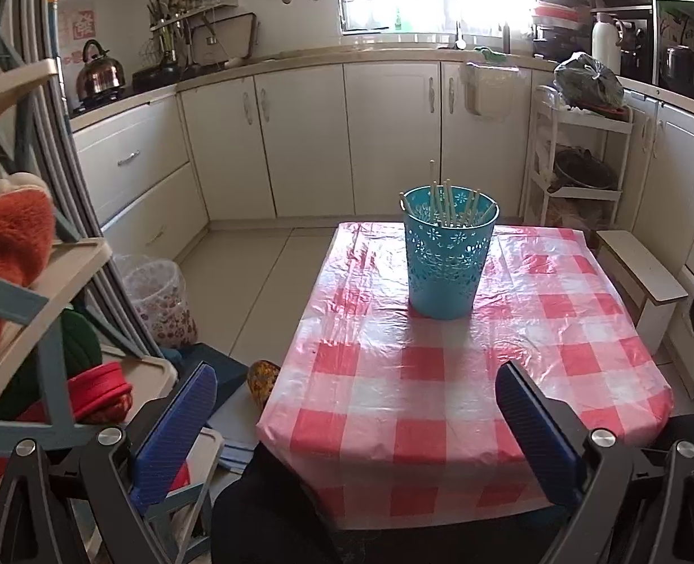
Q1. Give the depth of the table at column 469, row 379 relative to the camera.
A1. Looks like 40.0 centimeters.

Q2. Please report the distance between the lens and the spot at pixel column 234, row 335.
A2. Close to 112.4 centimeters.

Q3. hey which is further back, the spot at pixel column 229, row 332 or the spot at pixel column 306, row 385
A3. The more distant is the spot at pixel column 229, row 332.

